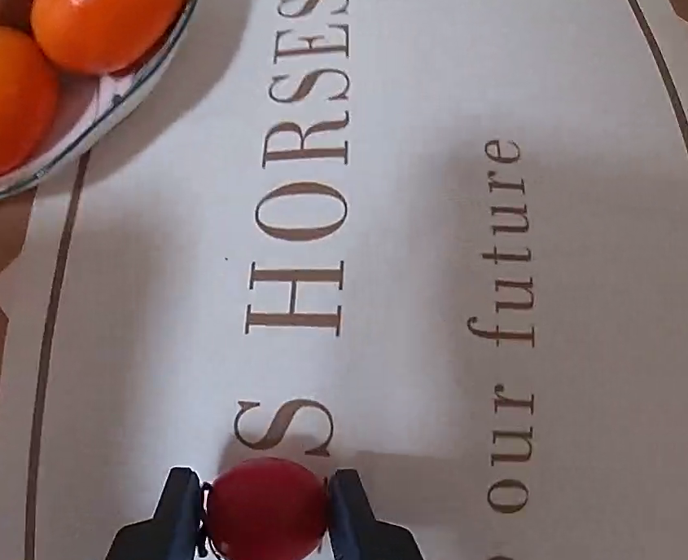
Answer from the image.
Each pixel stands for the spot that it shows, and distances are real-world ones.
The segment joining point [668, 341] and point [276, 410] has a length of 4.6 inches.
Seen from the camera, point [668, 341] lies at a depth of 5.0 inches.
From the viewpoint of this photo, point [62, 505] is 5.2 inches away.
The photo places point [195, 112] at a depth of 6.7 inches.
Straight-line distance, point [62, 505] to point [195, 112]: 5.7 inches.
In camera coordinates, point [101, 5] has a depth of 5.2 inches.
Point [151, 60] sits 5.9 inches from the camera.
